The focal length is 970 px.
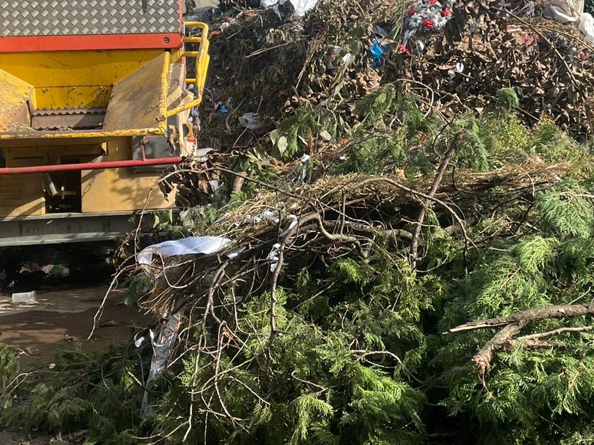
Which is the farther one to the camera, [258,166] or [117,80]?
[117,80]

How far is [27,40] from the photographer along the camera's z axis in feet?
27.9

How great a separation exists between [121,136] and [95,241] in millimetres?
822

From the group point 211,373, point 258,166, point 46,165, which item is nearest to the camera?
point 211,373

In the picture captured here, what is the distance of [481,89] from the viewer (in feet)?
27.9

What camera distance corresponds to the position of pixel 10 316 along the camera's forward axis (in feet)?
23.0

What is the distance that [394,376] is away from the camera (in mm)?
3474

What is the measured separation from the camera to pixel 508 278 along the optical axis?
138 inches

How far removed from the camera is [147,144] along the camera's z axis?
7.30 meters

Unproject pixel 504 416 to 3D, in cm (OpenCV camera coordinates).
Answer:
(63, 58, 296)

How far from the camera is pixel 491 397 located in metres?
2.98

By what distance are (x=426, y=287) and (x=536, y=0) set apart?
6.75 metres

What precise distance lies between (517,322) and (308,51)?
6.44 meters

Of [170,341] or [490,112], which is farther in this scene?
[490,112]

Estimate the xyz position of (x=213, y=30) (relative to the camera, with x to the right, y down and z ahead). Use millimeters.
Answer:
(-1051, -2427, 12094)

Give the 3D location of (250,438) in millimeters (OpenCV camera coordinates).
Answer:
(-156, 742, 3448)

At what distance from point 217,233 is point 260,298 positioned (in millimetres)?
540

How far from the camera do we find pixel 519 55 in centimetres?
853

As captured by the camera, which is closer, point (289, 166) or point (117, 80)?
point (289, 166)

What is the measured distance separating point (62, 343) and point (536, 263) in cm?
337

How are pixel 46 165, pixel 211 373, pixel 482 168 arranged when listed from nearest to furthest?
pixel 211 373, pixel 482 168, pixel 46 165

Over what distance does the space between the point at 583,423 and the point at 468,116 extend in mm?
3139

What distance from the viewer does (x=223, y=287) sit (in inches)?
163
